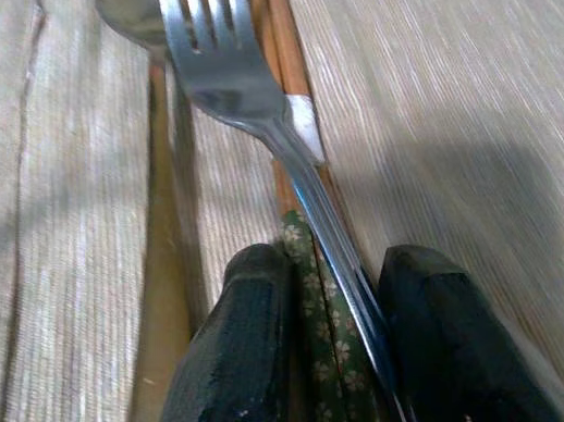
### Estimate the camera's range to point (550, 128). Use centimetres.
It's 12.2 cm away.

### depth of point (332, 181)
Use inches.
Looks like 4.3 in.

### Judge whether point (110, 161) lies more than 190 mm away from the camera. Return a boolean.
false

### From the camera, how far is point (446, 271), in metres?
Roughly 0.077 m.

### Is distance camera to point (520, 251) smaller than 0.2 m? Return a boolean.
true

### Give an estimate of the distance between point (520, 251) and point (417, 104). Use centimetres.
I get 4.9 cm.

